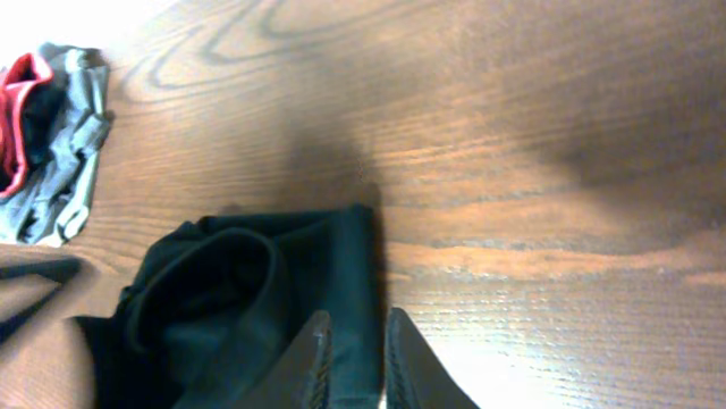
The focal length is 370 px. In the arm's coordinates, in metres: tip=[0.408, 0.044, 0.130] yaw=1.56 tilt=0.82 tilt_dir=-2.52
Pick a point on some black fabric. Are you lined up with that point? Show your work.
Black fabric: pixel (241, 274)
Spot straight below the gripper: (489, 306)
Gap right in the image ≈ -0.176 m
Gap up in the image ≈ 0.018 m
Image right, in the arm's axes = (cos(yaw), sin(yaw)) = (cos(1.56), sin(1.56)) = (0.011, 1.000)
Image up, in the arm's axes = (-sin(yaw), cos(yaw)) = (-1.000, 0.011)
Move = gap right × image right + gap up × image up = -0.176 × (0.011, 1.000) + 0.018 × (-1.000, 0.011) = (-0.020, -0.176) m
New position = tip + move = (0.408, 0.044) + (-0.020, -0.176) = (0.388, -0.132) m
Length of the move = √((-0.020)² + (-0.176)²) = 0.177 m
Lined up (within 0.02 m)? 0.177 ≥ 0.02, so no
